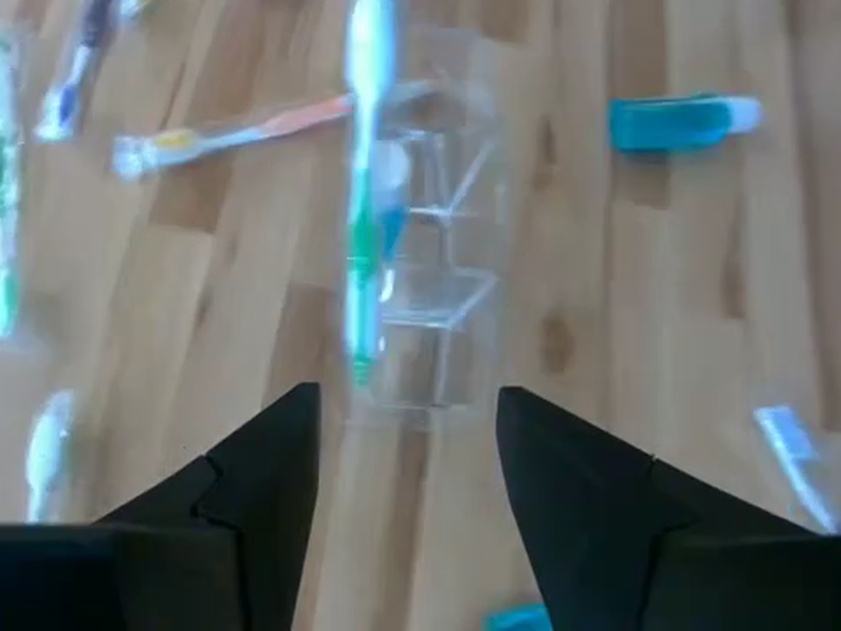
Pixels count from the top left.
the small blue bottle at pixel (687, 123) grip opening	0.031 meters
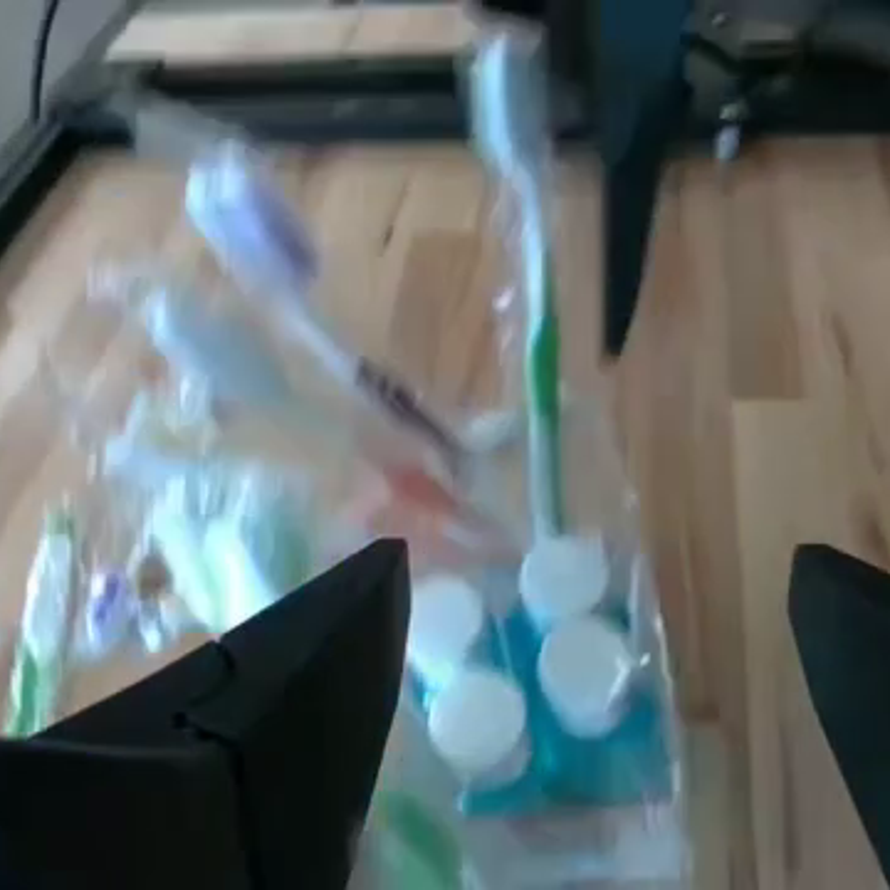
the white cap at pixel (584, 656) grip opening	0.022 meters
